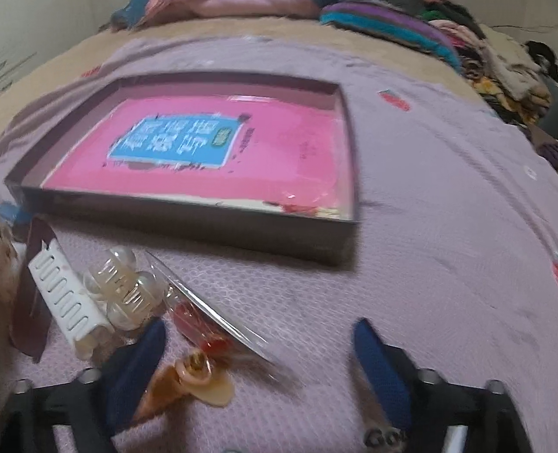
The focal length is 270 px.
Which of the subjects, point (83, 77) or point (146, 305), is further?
point (83, 77)

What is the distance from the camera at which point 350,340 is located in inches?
5.41

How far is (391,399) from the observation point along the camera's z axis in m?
0.071

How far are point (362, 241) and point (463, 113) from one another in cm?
44.4

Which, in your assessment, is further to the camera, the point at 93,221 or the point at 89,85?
the point at 89,85

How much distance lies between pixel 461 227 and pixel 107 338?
276 mm

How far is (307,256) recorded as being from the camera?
0.166 metres

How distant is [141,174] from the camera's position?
207 mm

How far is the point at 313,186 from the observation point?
0.210 meters

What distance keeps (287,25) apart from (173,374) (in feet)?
3.440

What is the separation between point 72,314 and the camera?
0.341 feet

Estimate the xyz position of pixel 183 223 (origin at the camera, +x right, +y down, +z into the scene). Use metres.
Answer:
(-0.058, -0.002, 0.156)

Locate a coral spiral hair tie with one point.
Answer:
[193, 379]

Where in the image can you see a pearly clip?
(132, 287)

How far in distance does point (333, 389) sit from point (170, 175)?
196 millimetres

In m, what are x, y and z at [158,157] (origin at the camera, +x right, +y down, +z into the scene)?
(-0.109, -0.065, 0.222)

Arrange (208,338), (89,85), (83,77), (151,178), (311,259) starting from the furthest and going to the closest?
(83,77), (89,85), (151,178), (311,259), (208,338)

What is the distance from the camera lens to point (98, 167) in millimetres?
211

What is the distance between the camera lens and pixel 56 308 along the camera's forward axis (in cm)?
10.3
